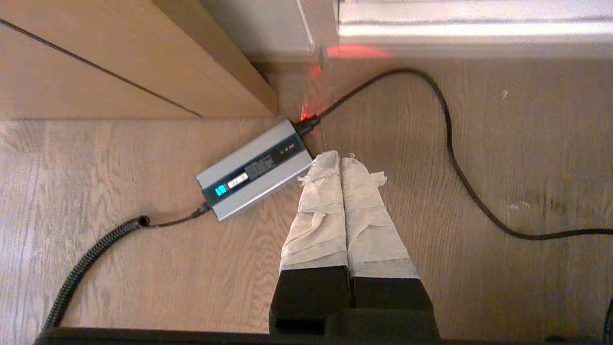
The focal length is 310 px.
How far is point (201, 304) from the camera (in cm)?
65.5
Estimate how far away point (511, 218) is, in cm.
57.2
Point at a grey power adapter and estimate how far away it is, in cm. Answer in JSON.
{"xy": [254, 178], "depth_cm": 59.8}
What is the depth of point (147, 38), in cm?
31.2
